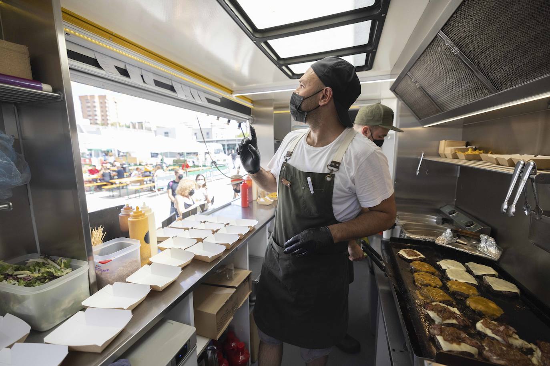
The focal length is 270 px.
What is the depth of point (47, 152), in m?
0.731
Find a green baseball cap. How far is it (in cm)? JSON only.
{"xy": [376, 117], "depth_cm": 130.3}
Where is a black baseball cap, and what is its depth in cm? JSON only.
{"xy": [339, 84], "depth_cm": 83.7}
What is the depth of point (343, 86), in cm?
84.1
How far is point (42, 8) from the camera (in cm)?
66.1
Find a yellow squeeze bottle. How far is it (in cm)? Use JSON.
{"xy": [140, 233], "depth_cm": 96.5}
